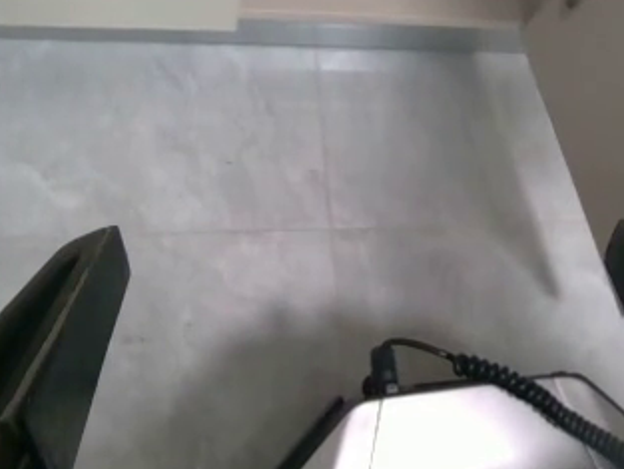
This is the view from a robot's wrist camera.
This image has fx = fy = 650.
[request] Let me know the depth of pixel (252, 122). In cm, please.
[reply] 90.0 cm
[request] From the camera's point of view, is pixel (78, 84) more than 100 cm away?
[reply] no
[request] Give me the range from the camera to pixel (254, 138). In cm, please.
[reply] 89.6 cm
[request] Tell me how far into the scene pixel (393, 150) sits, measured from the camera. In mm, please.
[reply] 931 mm
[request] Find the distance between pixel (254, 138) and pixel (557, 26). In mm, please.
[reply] 412 mm
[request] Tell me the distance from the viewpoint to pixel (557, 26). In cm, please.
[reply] 81.4 cm
